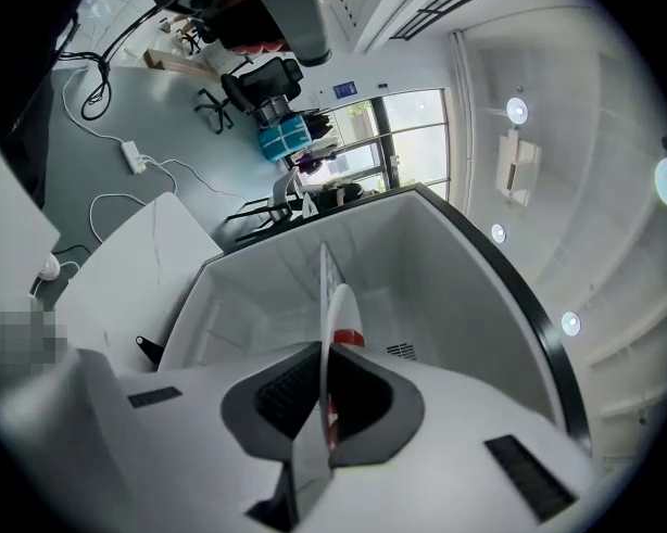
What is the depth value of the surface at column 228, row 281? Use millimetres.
Around 310 mm.
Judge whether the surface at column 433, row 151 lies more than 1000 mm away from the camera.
Yep.
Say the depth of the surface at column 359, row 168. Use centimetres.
Around 381.8 cm.
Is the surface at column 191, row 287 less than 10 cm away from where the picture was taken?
Nope.
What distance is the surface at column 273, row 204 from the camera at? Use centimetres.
Around 148.8 cm.
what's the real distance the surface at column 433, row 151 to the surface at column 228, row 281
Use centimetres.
Around 510.1 cm.
